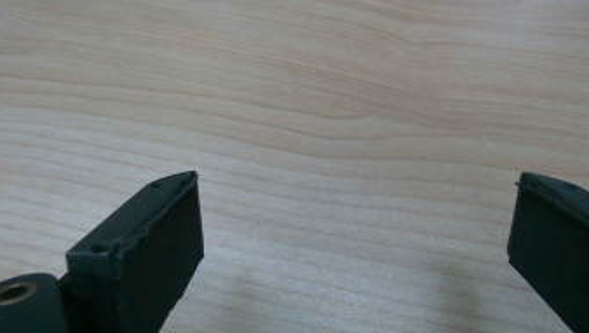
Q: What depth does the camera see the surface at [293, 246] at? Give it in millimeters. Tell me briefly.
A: The depth of the surface at [293, 246] is 126 mm.
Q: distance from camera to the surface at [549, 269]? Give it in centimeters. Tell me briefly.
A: Relative to the camera, the surface at [549, 269] sits at a depth of 7.2 cm.
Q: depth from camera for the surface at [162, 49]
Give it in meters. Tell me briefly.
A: In this image, the depth of the surface at [162, 49] is roughly 0.178 m.
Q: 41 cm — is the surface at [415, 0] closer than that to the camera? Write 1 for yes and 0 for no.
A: 1
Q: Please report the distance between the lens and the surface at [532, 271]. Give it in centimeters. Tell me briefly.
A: The surface at [532, 271] has a depth from the camera of 7.6 cm.
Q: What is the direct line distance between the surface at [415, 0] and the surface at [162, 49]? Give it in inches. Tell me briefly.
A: The distance separating the surface at [415, 0] and the surface at [162, 49] is roughly 4.9 in.
